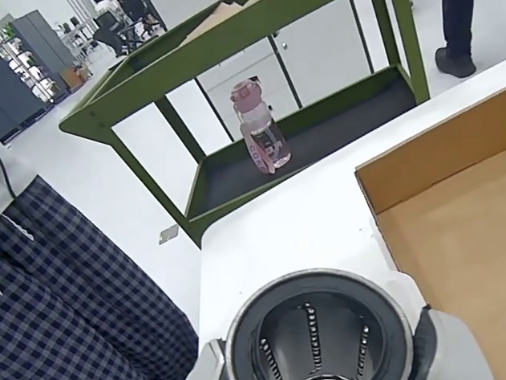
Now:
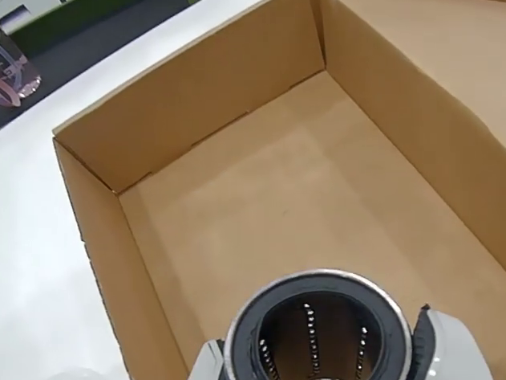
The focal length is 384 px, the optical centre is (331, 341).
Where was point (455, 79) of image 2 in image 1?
out of view
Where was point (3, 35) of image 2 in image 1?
[273, 123]
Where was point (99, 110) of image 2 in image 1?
[389, 155]
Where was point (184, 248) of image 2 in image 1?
[426, 246]
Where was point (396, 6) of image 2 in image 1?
out of view
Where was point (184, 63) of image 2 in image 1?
[446, 128]
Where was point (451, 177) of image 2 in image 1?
out of view
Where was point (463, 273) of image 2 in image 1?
out of view
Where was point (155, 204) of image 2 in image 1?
[405, 219]
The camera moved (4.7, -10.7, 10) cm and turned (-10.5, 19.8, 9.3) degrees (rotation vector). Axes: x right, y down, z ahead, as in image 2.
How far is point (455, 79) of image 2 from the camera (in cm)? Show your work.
Same point in image 1: out of view, so can't triangulate
Depth by eye ≈ 19.9 cm
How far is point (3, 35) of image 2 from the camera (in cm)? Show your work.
Same point in image 1: (273, 123)
Lens distortion: too large to triangulate
Depth by eye ≈ 65.1 cm
